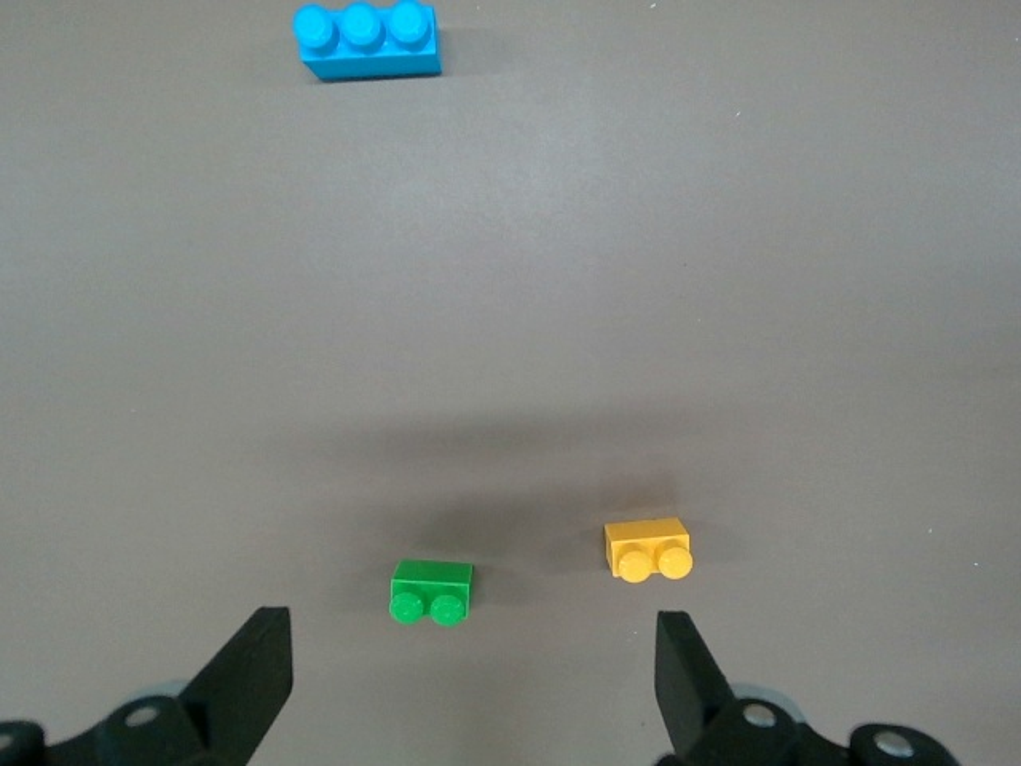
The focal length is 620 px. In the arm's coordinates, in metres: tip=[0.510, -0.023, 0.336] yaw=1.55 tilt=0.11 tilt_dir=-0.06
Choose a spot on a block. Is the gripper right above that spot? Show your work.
Block: pixel (362, 40)
Where the gripper would land: (504, 384)
Error right in the image ~ -0.089 m
Error up in the image ~ 0.244 m
Image right, in the arm's axes = (cos(yaw), sin(yaw)) = (cos(1.55), sin(1.55)) = (0.021, 1.000)
Image up, in the arm's axes = (-sin(yaw), cos(yaw)) = (-1.000, 0.021)
Move = error right * image right + error up * image up = -0.089 * (0.021, 1.000) + 0.244 * (-1.000, 0.021) = (-0.246, -0.084) m
New position = tip + move = (0.510, -0.023) + (-0.246, -0.084) = (0.264, -0.107) m
Distance to move = sqrt((-0.246)**2 + (-0.084)**2) = 0.260 m
Lined up (within 0.02 m)? 0.260 >= 0.02, so no
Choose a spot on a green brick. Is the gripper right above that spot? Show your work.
Green brick: pixel (434, 589)
Where the gripper would land: (504, 384)
Error right in the image ~ -0.058 m
Error up in the image ~ -0.156 m
Image right, in the arm's axes = (cos(yaw), sin(yaw)) = (cos(1.55), sin(1.55)) = (0.021, 1.000)
Image up, in the arm's axes = (-sin(yaw), cos(yaw)) = (-1.000, 0.021)
Move = error right * image right + error up * image up = -0.058 * (0.021, 1.000) + (-0.156) * (-1.000, 0.021) = (0.155, -0.061) m
New position = tip + move = (0.510, -0.023) + (0.155, -0.061) = (0.665, -0.084) m
Distance to move = sqrt(0.155**2 + (-0.061)**2) = 0.167 m
Lined up (within 0.02 m)? 0.167 >= 0.02, so no
